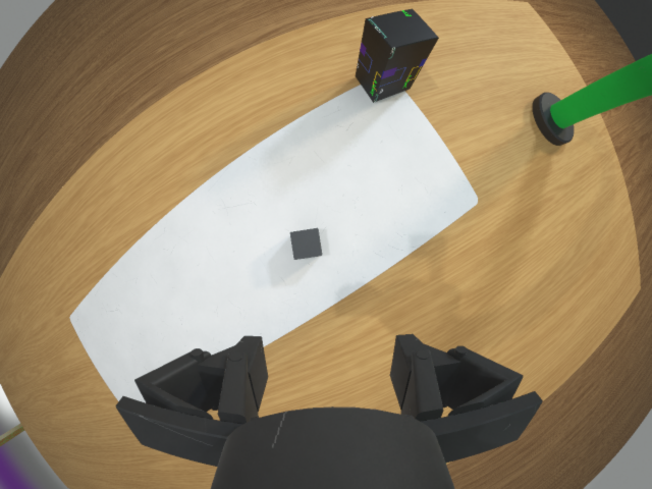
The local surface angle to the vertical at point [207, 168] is 90 degrees.
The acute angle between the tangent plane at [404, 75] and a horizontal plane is 90 degrees.
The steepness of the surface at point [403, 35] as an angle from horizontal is 0 degrees.
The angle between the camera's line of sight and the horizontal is 88 degrees.
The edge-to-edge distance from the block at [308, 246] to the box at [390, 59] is 6.7 inches.
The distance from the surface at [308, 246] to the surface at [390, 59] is 8.0 inches.
